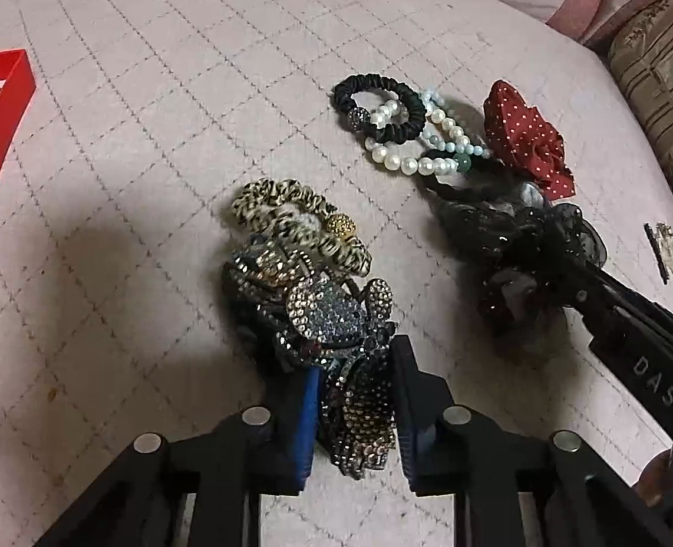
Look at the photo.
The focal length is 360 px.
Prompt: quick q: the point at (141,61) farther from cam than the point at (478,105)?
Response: Nope.

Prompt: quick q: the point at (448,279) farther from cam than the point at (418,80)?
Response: Nope.

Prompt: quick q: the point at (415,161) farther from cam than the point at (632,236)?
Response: Nope.

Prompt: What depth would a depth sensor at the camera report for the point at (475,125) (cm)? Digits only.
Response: 23

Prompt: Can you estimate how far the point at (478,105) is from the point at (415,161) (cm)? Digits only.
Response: 11

